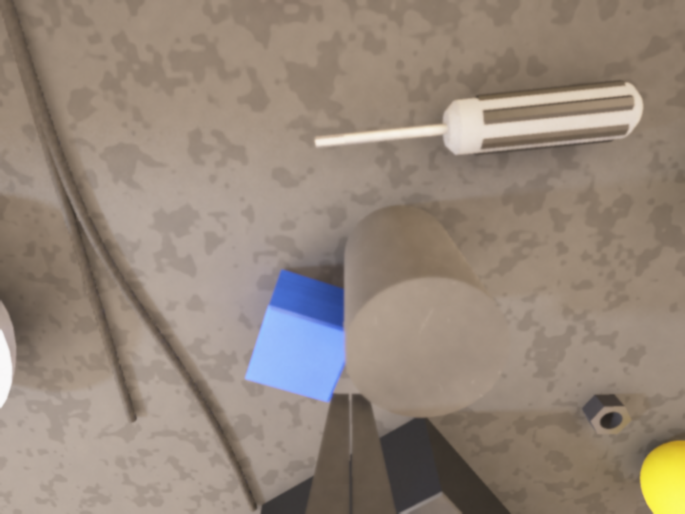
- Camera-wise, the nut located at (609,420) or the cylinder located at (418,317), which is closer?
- the cylinder
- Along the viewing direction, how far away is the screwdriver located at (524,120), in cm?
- ~13.6 centimetres
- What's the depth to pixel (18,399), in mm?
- ~203 millimetres
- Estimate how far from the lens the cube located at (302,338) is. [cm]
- ~15.1 centimetres
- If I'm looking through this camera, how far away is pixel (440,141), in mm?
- ~157 millimetres
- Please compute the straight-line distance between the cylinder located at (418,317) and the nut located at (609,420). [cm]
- ~15.5 centimetres
